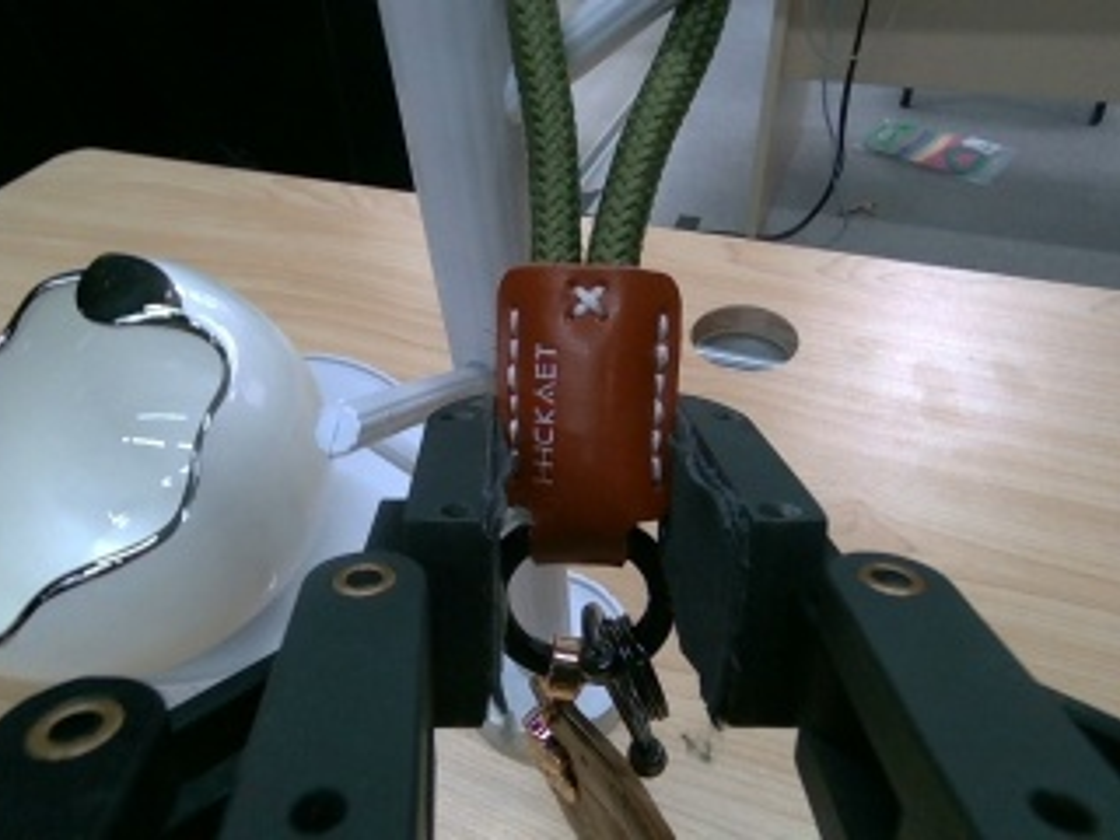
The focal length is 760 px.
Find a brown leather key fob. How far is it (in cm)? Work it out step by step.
Position in the image: (586, 316)
Opposite edges: (589, 267), (589, 561)
Size in the image = 561 − 267 = 294 px
Actual size ≈ 3.6 cm
Depth = focal length × actual size ÷ size in the image = 760 × 3.6 ÷ 294 = 9.3 cm
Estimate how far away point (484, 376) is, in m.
0.133
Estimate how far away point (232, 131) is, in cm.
138.2
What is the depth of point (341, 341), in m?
0.389
